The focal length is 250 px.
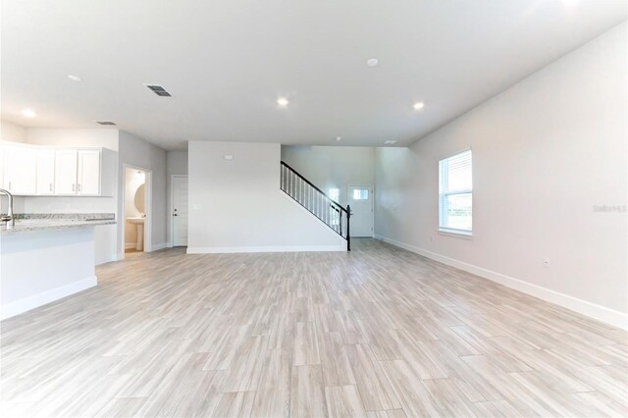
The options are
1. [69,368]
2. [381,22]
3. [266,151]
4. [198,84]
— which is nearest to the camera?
[69,368]

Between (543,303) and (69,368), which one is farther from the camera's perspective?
(543,303)

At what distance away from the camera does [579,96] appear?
2732 mm

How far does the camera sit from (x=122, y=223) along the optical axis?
5.59m

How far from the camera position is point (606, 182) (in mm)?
2498

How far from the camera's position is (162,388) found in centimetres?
153

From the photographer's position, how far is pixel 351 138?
20.3 ft

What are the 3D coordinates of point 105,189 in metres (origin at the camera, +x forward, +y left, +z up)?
(5.19, 4.28, 0.39)

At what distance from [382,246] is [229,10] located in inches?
257

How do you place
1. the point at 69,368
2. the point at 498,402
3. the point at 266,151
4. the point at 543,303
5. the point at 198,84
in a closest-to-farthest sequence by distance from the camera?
the point at 498,402, the point at 69,368, the point at 543,303, the point at 198,84, the point at 266,151

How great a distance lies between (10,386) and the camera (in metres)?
1.54

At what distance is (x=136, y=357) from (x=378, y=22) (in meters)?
3.42

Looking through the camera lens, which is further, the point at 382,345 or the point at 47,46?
the point at 47,46

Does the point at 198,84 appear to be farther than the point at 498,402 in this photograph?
Yes

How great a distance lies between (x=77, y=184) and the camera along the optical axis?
501cm

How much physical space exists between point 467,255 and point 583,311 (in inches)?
72.5

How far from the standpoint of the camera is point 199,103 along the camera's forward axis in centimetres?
410

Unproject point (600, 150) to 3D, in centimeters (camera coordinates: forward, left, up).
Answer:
(255, -289, 59)

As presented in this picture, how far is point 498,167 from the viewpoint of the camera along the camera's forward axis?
3803 mm

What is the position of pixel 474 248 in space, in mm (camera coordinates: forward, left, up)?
(4305, -2735, -678)

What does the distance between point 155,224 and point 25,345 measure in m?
5.37

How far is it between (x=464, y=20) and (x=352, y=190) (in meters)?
7.36

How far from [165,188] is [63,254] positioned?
4.54 m
